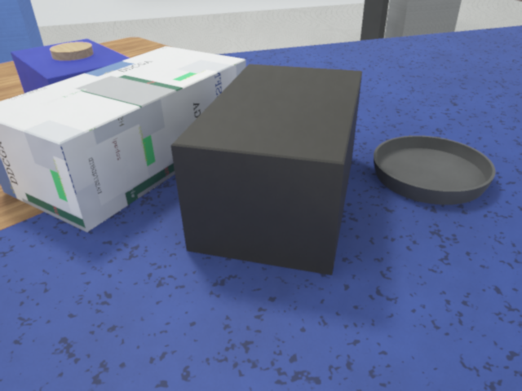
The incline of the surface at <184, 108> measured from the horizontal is 90 deg.
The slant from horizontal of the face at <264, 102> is 0 deg.
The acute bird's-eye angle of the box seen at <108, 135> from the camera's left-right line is 58 deg.
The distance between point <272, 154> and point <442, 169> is 0.172 m.
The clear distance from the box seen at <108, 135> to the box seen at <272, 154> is 0.023 m.
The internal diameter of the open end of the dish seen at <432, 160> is 0.078 m.
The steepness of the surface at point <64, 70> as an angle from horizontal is 1 deg.
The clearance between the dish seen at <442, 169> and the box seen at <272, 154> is 0.015 m.
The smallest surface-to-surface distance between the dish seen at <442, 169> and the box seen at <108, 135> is 0.119 m.
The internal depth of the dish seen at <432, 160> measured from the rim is 0.009 m.
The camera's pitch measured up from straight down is 56 deg.
